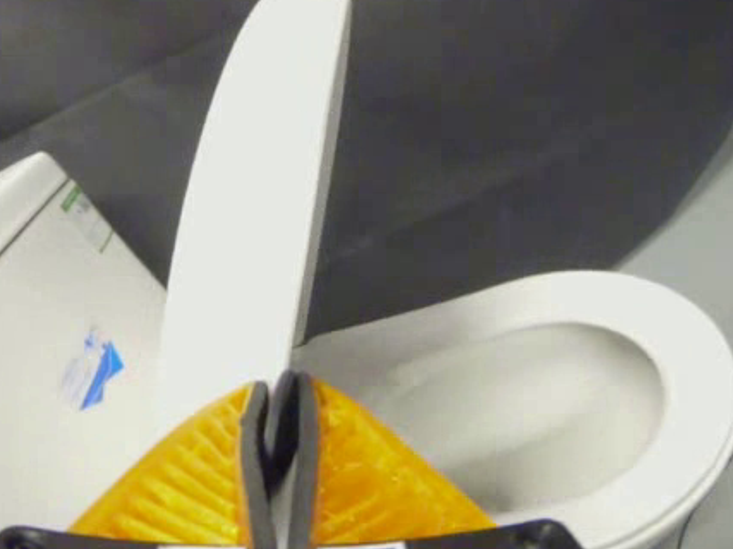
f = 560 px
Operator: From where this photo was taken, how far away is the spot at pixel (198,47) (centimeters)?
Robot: 55.5 centimeters
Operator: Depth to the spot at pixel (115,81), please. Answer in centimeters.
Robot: 55.2 centimeters
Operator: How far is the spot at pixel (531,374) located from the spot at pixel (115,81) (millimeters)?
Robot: 549 millimeters
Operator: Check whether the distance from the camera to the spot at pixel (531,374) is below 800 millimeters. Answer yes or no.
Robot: yes
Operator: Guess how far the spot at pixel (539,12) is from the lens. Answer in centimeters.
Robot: 62.4 centimeters
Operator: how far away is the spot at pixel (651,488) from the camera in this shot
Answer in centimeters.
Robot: 29.2 centimeters
